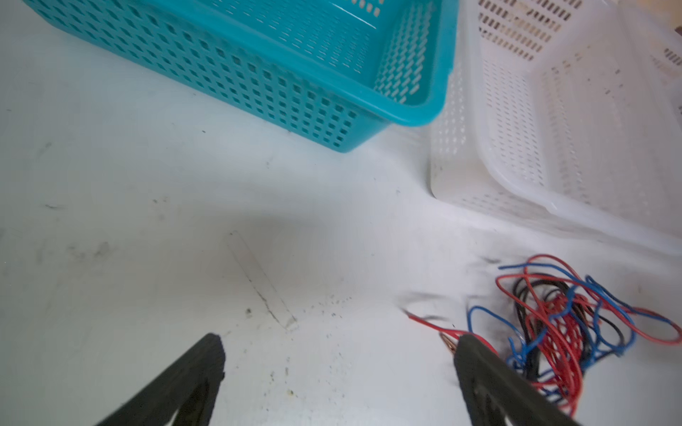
What's the z-distance of the point at (x=608, y=393) from the camera? 25.9 cm
Estimate depth: the point at (x=437, y=354). 21.6 cm
Report the point-to-point distance between the point at (x=340, y=174) and the point at (x=445, y=348). 18.4 cm
What's the distance from my viewpoint to the point at (x=340, y=174)? 24.2 cm
